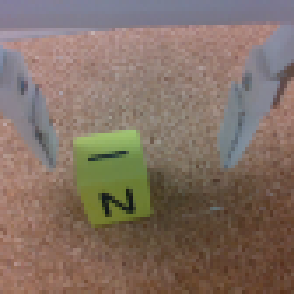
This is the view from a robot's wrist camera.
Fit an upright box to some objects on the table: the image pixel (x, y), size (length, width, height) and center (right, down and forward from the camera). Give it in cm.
- yellow-green cube: [113, 187]; [3.4, 3.3, 3.7]; [-1.7, 1.7, 19.5] cm

